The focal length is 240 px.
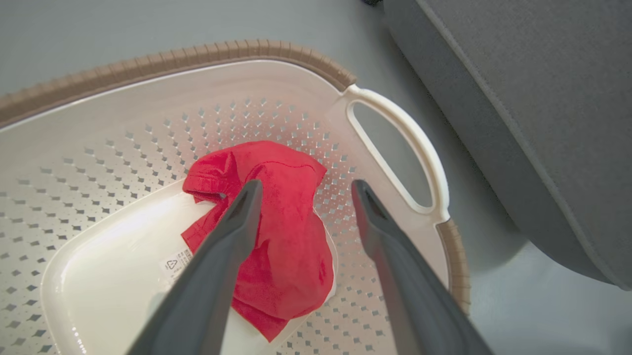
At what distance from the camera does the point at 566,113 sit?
0.747ft

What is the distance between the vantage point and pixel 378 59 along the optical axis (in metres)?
0.44

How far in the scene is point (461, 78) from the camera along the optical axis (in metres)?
0.30

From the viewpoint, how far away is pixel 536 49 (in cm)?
22.8

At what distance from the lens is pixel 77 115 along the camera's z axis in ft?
0.42

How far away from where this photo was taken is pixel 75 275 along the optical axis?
20.0 cm

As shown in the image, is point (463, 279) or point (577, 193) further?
point (577, 193)

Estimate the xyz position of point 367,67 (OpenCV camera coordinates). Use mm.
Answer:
(94, -183, 429)

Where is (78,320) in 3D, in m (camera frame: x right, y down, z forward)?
(-0.199, 0.128, 0.191)

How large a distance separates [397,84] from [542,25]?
0.22 meters

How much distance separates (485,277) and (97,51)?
600mm

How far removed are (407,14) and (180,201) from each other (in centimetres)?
37.0

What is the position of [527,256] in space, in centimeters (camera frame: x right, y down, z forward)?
(34.3, 14.0, 37.3)

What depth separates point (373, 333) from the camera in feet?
0.54

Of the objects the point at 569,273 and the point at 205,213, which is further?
the point at 569,273

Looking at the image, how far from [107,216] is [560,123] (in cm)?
44.4

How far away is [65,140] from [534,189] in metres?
0.43

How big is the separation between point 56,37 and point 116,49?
0.07 m

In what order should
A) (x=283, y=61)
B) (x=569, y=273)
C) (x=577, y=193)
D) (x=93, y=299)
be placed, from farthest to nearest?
1. (x=569, y=273)
2. (x=577, y=193)
3. (x=93, y=299)
4. (x=283, y=61)

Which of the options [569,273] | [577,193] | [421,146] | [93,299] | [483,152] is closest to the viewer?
[421,146]

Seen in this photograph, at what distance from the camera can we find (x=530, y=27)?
22.7 centimetres

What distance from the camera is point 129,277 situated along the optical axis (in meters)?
0.21

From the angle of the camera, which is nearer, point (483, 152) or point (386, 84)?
point (483, 152)
